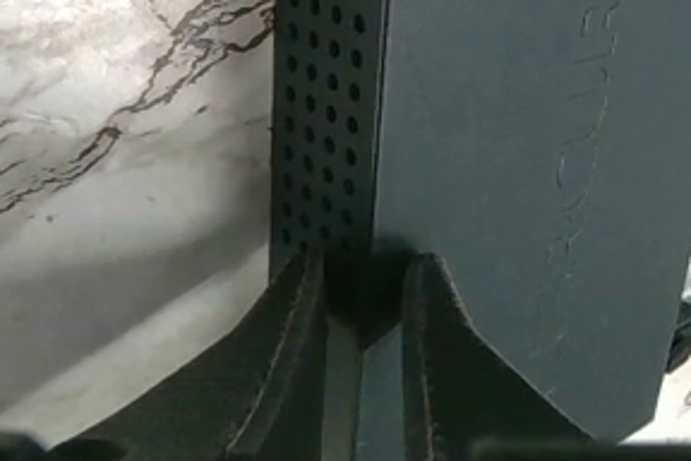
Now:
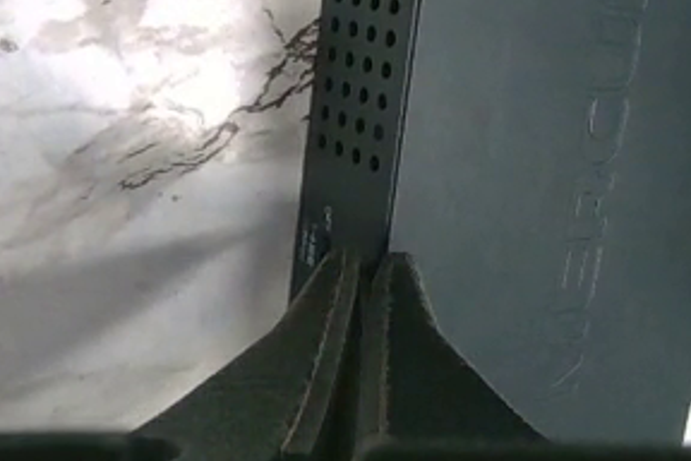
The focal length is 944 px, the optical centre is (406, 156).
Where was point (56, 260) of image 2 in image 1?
out of view
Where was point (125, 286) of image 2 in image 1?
out of view
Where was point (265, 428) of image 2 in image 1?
on the gripper
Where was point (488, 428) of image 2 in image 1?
on the gripper
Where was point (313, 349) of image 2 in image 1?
on the gripper
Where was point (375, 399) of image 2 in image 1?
on the gripper
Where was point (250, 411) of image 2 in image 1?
on the gripper
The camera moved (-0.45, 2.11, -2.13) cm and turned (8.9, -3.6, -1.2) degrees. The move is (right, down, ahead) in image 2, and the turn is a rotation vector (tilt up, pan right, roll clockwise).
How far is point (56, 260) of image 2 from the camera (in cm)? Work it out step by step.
In image 1: out of view, so can't triangulate
Depth ≈ 14.2 cm
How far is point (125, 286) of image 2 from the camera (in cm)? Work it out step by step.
In image 1: out of view, so can't triangulate
Depth ≈ 15.0 cm
